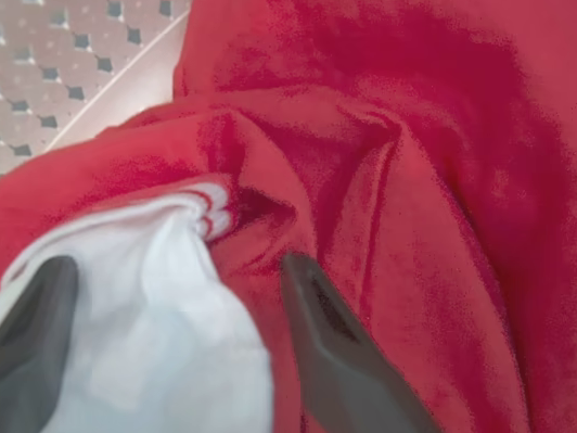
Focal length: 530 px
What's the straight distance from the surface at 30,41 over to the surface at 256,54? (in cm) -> 5.5 cm
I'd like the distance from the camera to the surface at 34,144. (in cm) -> 15.3 cm
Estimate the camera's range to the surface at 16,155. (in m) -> 0.149 m
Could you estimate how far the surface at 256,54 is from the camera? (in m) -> 0.135 m
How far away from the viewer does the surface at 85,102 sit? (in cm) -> 16.2 cm
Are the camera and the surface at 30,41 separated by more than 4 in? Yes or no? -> yes
